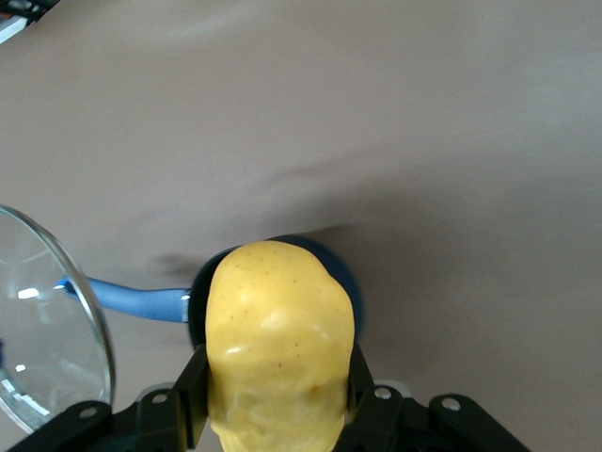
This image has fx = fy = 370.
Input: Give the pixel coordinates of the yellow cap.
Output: I can't find the yellow cap in this picture.
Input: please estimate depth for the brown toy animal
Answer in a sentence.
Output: I can't spot any brown toy animal.
